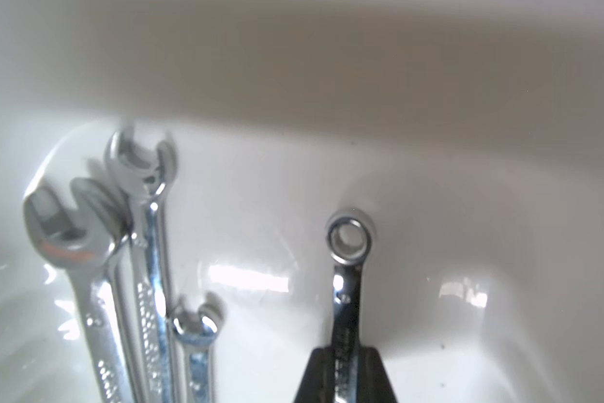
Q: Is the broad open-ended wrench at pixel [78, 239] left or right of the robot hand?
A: left
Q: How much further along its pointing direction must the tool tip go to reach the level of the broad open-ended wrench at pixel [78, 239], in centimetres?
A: 1.1 centimetres
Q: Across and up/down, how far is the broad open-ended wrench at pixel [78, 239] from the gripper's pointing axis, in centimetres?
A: left by 7.2 centimetres / up by 3.4 centimetres
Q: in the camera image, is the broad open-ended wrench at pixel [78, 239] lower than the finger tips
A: no
